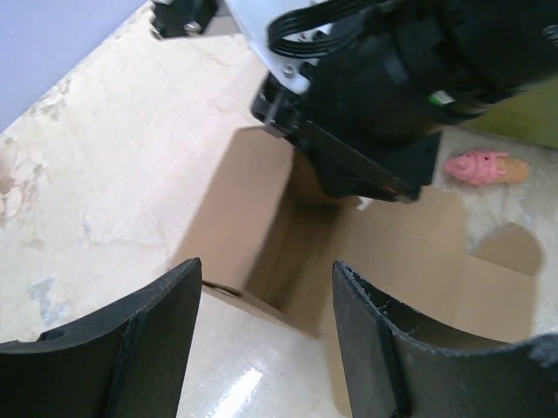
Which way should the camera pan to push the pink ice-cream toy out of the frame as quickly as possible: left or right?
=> left
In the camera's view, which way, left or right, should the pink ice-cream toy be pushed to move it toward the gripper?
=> left
